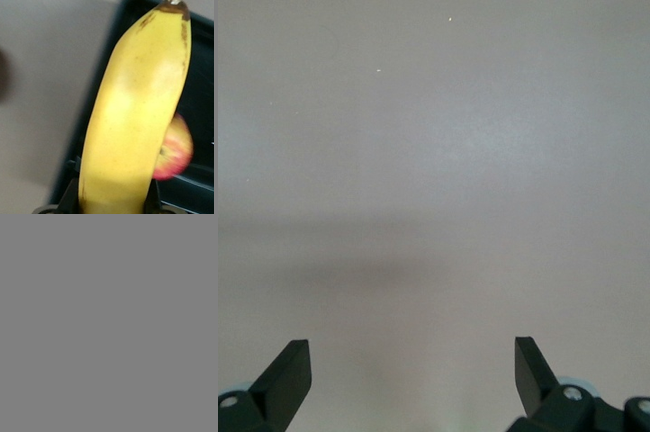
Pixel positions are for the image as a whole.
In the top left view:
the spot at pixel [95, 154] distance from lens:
0.13 m.
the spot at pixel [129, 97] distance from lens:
0.12 m.
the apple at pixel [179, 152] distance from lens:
0.27 m.
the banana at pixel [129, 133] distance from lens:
0.12 m.
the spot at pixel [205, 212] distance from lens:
0.37 m.
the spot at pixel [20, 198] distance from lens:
0.40 m.
